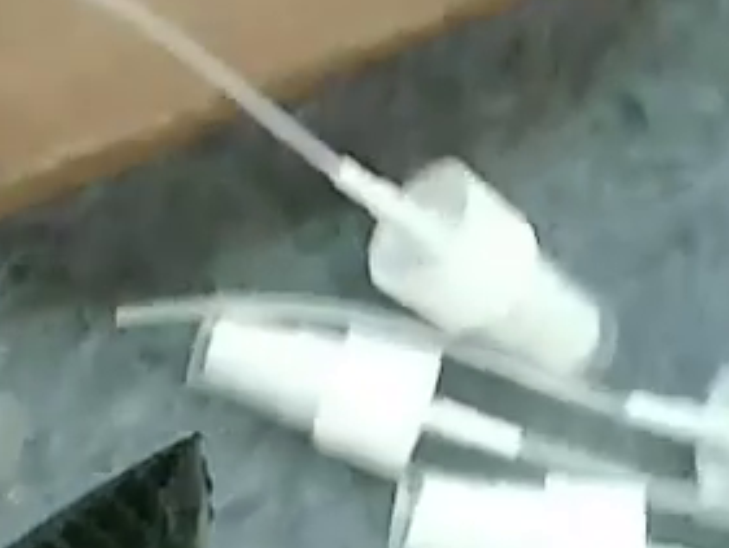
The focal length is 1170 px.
Q1. Pixel (294, 203) to pixel (525, 333), how far (cm)? Roughly is fine.
A1. approx. 5 centimetres

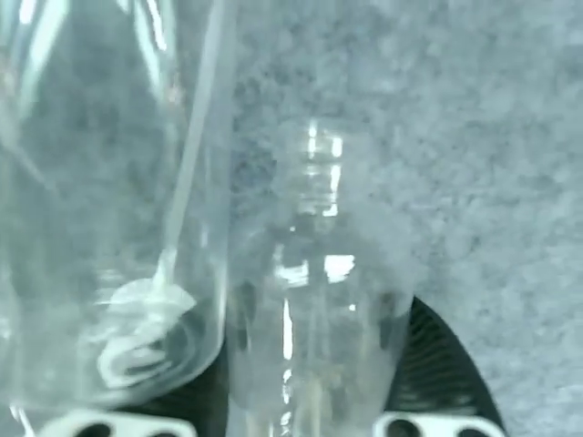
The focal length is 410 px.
Q2. Pixel (467, 39) to pixel (464, 245), how far (cm)? Roughly is fine.
A2. approx. 5 centimetres

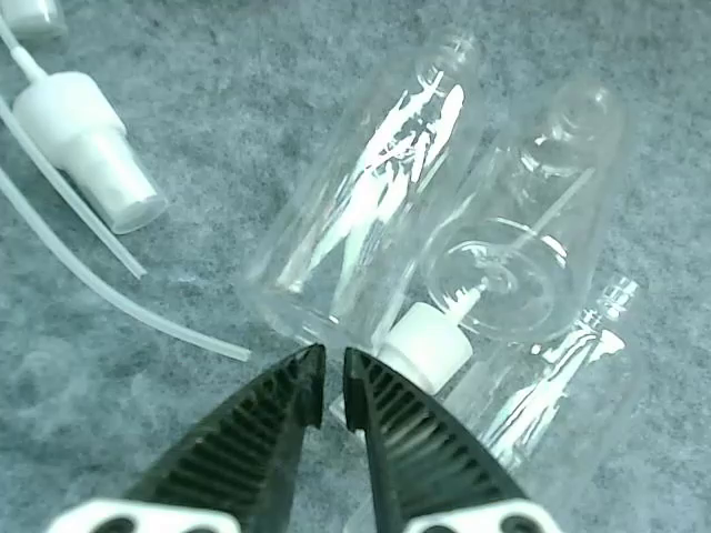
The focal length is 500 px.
Q3. The bottles near (378, 211) to pixel (164, 426), how far (cm)? Roughly is fine.
A3. approx. 9 centimetres

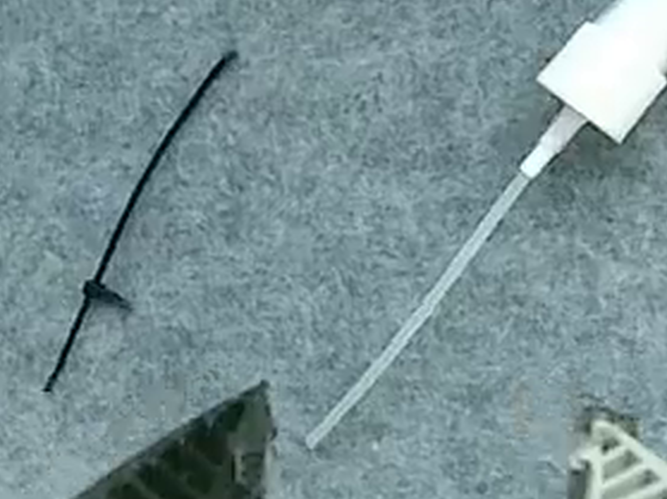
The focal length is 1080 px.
Q4. Pixel (75, 82) to pixel (567, 404), how far (cm)? Roughly is fine.
A4. approx. 15 centimetres

